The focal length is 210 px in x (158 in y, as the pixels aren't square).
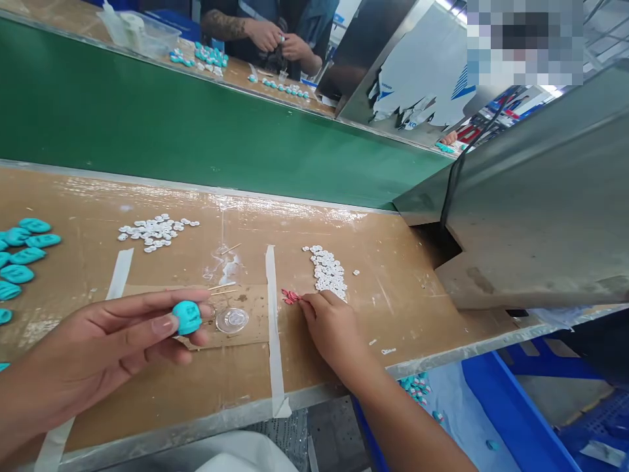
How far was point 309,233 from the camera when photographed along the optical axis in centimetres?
41.8

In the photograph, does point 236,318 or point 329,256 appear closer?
point 236,318

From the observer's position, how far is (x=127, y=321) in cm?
12.6

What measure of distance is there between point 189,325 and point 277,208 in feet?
1.095

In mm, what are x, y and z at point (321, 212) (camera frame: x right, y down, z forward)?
(13, -70, 479)

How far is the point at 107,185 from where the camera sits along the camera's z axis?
0.286 meters

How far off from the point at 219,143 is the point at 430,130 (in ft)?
3.572

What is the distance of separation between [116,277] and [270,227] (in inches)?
9.64

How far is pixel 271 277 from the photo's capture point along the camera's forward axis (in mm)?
322

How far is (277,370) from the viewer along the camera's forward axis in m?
0.250

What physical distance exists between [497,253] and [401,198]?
0.282 metres

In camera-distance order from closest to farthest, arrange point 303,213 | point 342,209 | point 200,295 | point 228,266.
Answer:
point 200,295, point 228,266, point 303,213, point 342,209

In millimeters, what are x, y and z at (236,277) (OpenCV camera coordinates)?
(-117, 84, 295)

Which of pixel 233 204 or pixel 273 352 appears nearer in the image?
pixel 273 352

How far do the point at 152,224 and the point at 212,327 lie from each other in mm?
213

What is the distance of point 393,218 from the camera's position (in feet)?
1.990

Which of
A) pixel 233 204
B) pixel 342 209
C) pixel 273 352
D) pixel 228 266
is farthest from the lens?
pixel 342 209

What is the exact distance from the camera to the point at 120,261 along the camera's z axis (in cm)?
23.3

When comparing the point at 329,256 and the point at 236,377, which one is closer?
the point at 236,377

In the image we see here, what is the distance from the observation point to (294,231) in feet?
1.319

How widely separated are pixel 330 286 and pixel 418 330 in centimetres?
20.0

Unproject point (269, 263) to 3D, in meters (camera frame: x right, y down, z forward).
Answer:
(-0.075, 0.061, 0.334)

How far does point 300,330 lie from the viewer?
0.290 metres
